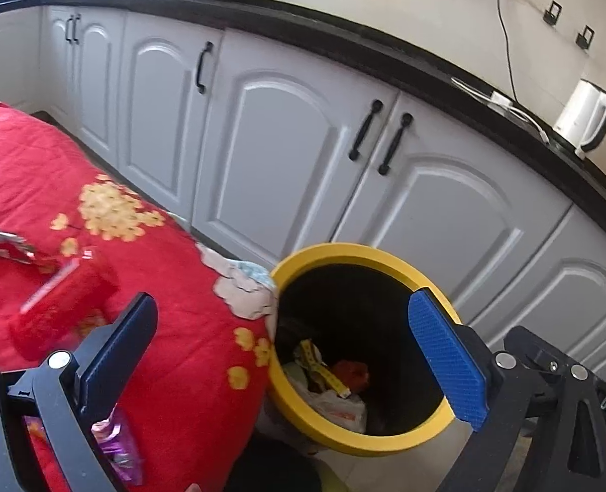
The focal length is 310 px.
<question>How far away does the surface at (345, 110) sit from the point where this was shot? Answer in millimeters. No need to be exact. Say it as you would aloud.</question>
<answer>five hundred thirty millimetres</answer>
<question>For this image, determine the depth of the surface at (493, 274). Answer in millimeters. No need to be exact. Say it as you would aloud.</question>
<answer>five hundred fifty-nine millimetres</answer>
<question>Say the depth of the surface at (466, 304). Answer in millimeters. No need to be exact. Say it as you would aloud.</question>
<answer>six hundred twenty-four millimetres</answer>
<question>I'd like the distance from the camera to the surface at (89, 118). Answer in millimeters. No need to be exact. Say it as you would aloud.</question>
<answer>nine hundred eighteen millimetres</answer>
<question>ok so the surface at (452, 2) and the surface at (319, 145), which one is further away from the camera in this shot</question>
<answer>the surface at (452, 2)</answer>
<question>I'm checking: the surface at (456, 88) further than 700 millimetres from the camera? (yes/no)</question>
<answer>no</answer>
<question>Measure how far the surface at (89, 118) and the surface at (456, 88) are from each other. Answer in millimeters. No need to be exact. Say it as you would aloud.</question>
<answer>one thousand two hundred nineteen millimetres</answer>
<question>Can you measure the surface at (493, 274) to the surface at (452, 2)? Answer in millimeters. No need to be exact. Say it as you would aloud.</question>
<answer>eight hundred fifty millimetres</answer>
